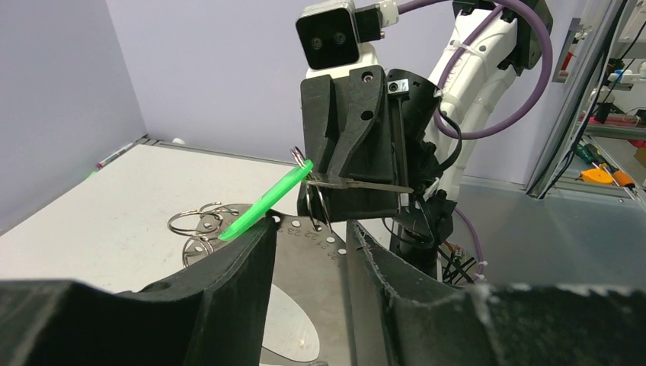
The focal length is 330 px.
the spot at (219, 152) depth estimate:
90.2 cm
the spot at (68, 32) / the spot at (267, 130) distance:
47.6 cm
more distant: the spot at (430, 260) or the spot at (68, 32):
The spot at (68, 32)
the spot at (151, 105) depth (from camera):
92.2 cm
the spot at (267, 130) rearward offset from the spot at (341, 54):
62.2 cm
the spot at (151, 105) / the spot at (219, 152) distance:
24.2 cm
range to the spot at (141, 270):
54.6 cm
spatial distance the spot at (141, 270) to the spot at (341, 54):
49.6 cm
